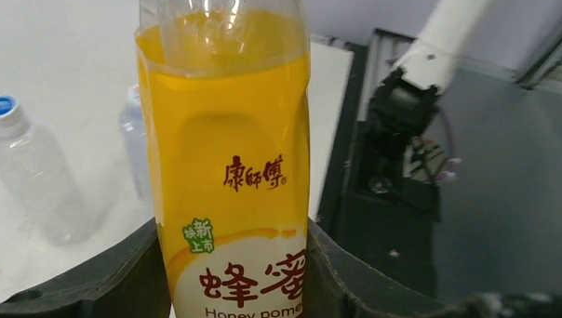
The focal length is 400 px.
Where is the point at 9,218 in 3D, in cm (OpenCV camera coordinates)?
(-34.6, 7.6, 48.2)

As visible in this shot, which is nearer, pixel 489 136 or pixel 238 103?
pixel 238 103

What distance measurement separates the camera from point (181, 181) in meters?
0.092

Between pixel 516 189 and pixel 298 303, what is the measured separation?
0.644 metres

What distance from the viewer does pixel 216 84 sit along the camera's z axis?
8.3 centimetres

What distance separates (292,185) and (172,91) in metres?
0.035

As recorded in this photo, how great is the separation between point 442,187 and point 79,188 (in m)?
0.524

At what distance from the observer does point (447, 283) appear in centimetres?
52.7

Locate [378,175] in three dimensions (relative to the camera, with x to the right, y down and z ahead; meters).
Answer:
(0.142, 0.024, 0.607)

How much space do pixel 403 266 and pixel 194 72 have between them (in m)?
0.502

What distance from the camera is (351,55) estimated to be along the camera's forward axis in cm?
79.2

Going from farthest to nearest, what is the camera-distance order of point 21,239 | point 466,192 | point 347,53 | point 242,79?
point 347,53
point 466,192
point 21,239
point 242,79

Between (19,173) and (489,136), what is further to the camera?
(489,136)

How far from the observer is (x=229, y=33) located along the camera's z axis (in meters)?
0.083

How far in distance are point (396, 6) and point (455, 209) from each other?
40.8 centimetres

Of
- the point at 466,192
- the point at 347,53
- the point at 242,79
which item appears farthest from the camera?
the point at 347,53

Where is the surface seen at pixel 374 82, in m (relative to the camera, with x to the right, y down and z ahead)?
(0.168, -0.139, 0.753)

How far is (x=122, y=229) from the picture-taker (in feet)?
1.637

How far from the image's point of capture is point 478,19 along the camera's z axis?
0.466 m

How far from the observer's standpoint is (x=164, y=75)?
0.275ft

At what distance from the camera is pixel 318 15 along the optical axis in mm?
832

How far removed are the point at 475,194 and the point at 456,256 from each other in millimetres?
118

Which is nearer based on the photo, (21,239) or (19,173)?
(19,173)
